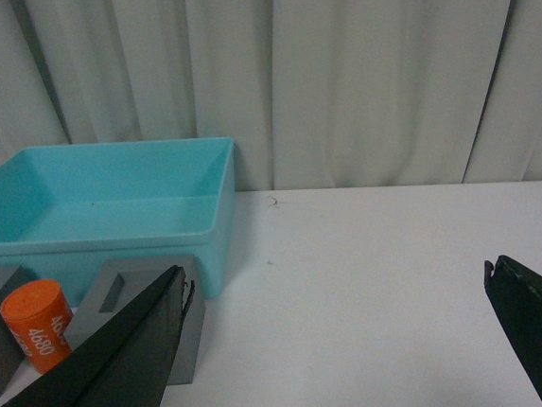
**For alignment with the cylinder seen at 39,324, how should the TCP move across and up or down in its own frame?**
Shift 23 centimeters to the left and 20 centimeters down.

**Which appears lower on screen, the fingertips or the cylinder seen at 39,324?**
The cylinder seen at 39,324 is lower in the frame.

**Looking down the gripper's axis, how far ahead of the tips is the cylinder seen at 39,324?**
About 14 centimeters.

